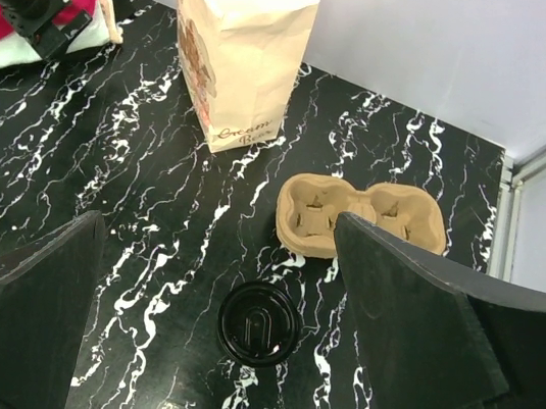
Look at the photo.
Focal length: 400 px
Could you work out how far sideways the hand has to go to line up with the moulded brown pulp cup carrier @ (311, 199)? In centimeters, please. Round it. 13 centimeters right
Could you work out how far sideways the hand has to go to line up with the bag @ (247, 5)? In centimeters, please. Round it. 3 centimeters right
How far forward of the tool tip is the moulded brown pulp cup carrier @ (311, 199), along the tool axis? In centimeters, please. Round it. 25 centimeters
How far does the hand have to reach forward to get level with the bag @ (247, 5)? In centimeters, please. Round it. 32 centimeters
